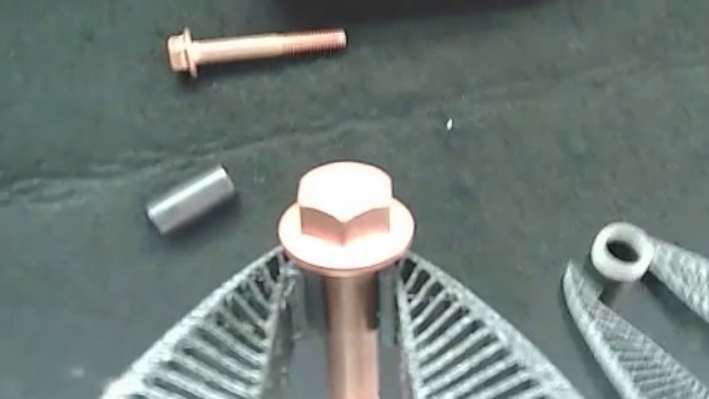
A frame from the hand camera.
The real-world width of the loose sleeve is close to 0.6 in.
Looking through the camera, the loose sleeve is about 10.7 in away.
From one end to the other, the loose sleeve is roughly 1.4 in.
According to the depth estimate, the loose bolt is 11.4 in from the camera.
